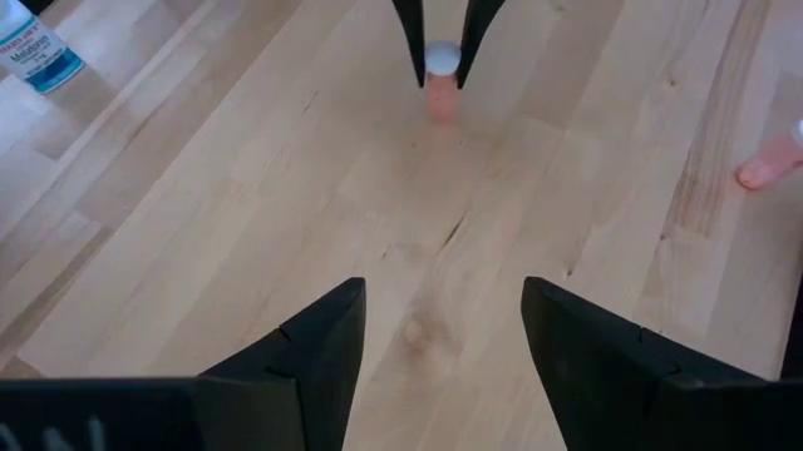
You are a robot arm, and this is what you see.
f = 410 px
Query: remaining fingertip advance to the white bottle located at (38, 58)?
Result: About 28.5cm.
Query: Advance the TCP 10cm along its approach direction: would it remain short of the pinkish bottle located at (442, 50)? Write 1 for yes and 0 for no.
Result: 1
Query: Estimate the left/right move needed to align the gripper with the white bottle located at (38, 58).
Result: 33.3cm to the left.
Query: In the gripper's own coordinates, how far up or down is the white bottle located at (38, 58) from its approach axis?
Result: 7.6cm up.
